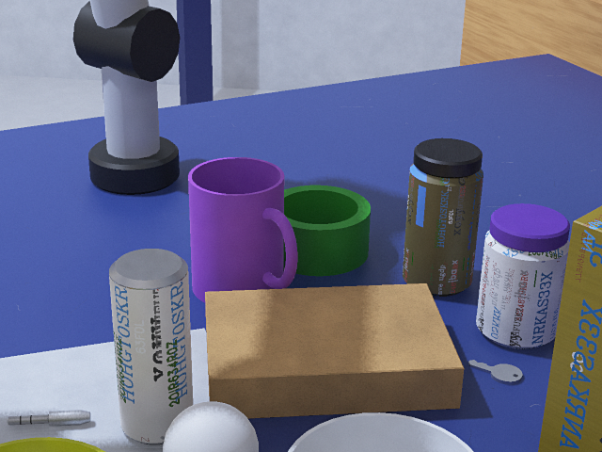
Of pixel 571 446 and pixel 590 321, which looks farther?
pixel 571 446

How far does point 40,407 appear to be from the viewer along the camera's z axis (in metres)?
0.756

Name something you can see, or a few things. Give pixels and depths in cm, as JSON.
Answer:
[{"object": "jar", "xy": [523, 275], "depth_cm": 80.3}, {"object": "box", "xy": [330, 351], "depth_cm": 76.3}, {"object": "mug", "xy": [239, 227], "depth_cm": 85.2}]

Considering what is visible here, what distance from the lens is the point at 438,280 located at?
0.899 m

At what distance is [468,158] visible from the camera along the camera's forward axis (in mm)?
861

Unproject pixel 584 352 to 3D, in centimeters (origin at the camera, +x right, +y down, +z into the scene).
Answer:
(16.9, 7.5, 60.7)

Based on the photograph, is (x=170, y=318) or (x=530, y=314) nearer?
(x=170, y=318)

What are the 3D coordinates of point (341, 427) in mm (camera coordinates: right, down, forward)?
(27, 134, 676)

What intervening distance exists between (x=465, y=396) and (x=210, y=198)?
262 millimetres

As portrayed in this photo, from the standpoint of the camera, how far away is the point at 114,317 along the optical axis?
26.88 inches

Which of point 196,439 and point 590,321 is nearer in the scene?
point 590,321

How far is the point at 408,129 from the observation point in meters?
1.288

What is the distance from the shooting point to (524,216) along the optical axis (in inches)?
32.36

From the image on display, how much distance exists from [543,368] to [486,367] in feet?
0.151

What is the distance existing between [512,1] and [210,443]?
1283 mm

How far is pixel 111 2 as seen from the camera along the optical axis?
3.326 feet

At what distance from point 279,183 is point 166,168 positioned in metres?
0.272

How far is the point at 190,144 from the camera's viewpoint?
123.1cm
